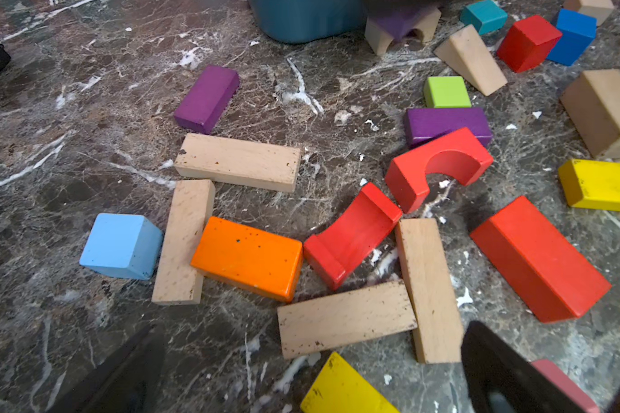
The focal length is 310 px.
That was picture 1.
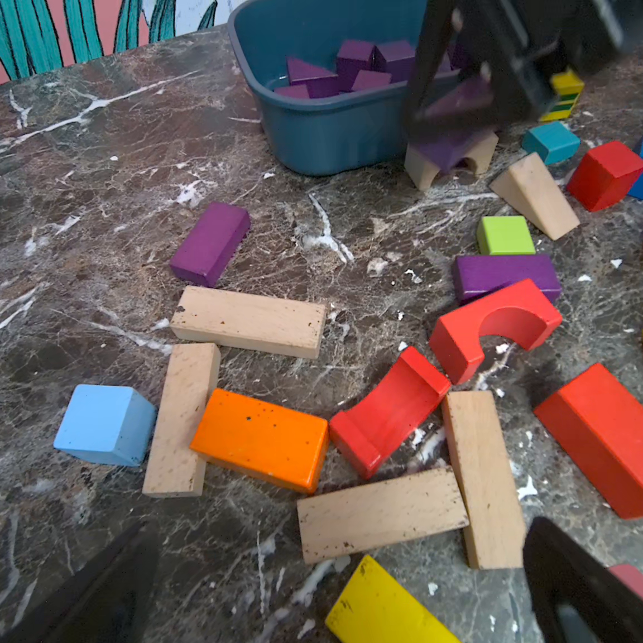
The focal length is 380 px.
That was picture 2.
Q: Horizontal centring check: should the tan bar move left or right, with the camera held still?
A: right
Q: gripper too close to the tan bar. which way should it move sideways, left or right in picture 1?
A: right
